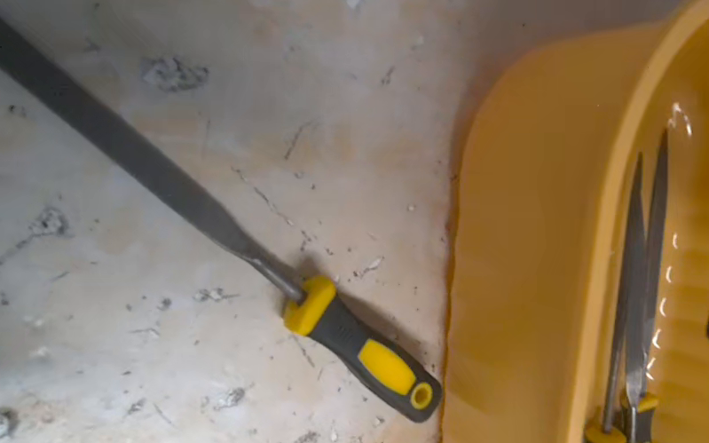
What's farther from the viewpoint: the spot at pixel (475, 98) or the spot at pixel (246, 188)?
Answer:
The spot at pixel (475, 98)
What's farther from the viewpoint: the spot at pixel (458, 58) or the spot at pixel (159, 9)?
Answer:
The spot at pixel (458, 58)
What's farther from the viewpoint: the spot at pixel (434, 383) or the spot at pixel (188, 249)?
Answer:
The spot at pixel (434, 383)
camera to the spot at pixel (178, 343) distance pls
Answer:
Roughly 155 mm
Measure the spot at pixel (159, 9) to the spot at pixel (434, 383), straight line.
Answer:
Roughly 126 mm
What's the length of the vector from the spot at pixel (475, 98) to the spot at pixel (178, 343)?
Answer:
Roughly 114 mm
